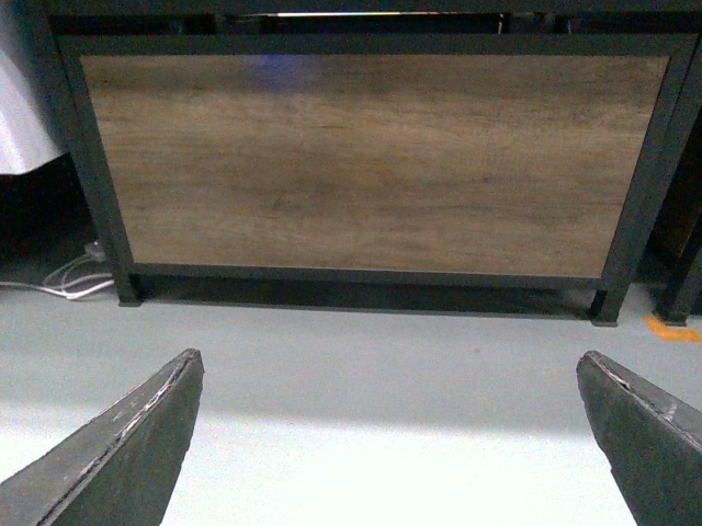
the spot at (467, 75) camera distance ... 27.6 inches.
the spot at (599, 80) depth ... 27.4 inches.
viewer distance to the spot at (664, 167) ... 30.0 inches.
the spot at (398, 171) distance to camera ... 31.1 inches.
